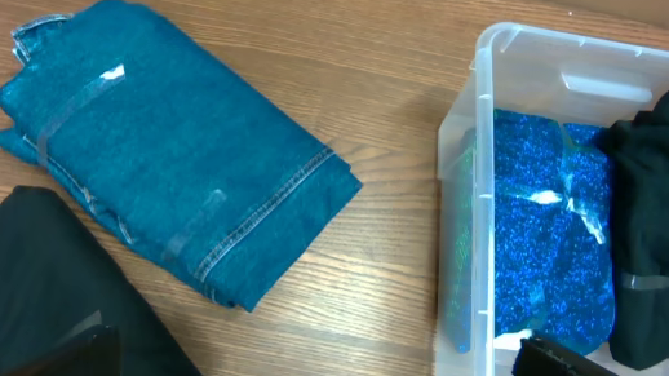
Operator: Not the pixel distance, the real one: how far is the point at column 298, row 167 from the point at column 109, row 27? A rough figure will do.
Robot: Roughly 0.21 m in a straight line.
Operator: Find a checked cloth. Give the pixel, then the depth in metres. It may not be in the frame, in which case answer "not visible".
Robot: not visible
